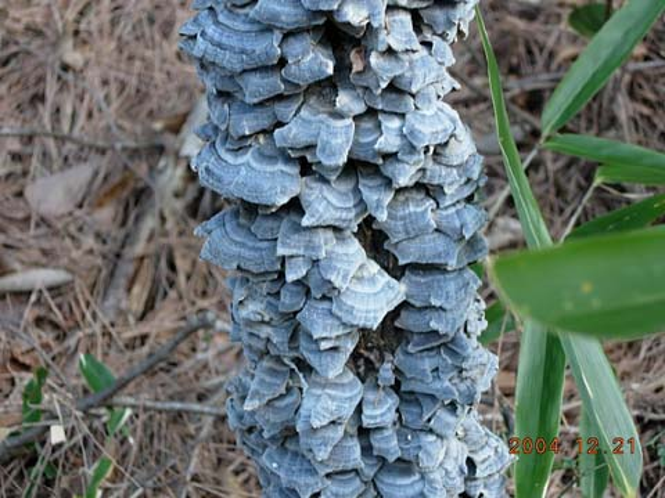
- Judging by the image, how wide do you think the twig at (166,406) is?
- roughly 6 mm
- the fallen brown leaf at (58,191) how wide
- roughly 31 mm
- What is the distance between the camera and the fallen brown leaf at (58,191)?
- roughly 1065 mm
